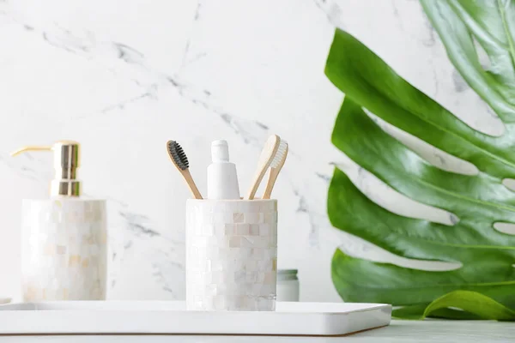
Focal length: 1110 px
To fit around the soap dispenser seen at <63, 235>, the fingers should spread 3.6 inches.
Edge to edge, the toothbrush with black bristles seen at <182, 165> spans 0.5 inches.
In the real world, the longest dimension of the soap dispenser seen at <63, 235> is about 6.7 inches.
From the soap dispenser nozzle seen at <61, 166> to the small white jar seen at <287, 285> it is 11.0 inches.
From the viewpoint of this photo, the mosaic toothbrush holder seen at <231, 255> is 40.8 inches away.
